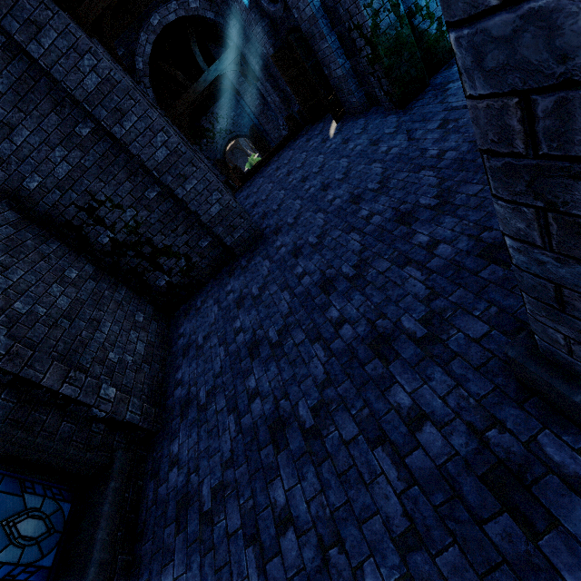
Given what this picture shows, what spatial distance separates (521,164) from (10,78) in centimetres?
762

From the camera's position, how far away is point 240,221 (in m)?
6.95

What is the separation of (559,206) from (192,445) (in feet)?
14.7

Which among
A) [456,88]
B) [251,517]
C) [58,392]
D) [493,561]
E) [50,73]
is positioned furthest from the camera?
[456,88]

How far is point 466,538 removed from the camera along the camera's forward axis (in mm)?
1851

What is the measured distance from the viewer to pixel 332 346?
357cm

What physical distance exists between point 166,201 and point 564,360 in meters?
6.99

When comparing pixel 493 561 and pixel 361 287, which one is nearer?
pixel 493 561

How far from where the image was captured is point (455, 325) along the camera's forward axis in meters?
2.78

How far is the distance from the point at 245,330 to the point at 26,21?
19.7 ft

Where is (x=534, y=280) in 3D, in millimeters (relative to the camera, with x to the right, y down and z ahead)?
(1097, -43, 1308)

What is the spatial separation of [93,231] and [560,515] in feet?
26.2

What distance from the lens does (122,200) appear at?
20.7 feet

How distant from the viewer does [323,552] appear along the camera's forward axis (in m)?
2.28

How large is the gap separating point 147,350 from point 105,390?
5.23 feet

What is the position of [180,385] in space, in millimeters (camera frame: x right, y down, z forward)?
(-1983, 1706, 5223)

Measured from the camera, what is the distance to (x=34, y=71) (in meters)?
5.05

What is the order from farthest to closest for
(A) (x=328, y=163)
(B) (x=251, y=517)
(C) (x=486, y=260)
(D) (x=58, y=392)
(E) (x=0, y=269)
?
1. (A) (x=328, y=163)
2. (E) (x=0, y=269)
3. (D) (x=58, y=392)
4. (C) (x=486, y=260)
5. (B) (x=251, y=517)

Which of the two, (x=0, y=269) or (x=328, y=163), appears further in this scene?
(x=328, y=163)

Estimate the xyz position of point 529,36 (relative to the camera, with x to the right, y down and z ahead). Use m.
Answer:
(0.55, -0.59, 0.67)

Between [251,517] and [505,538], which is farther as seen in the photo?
[251,517]

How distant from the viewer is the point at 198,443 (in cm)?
396

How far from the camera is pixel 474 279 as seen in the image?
2959 millimetres
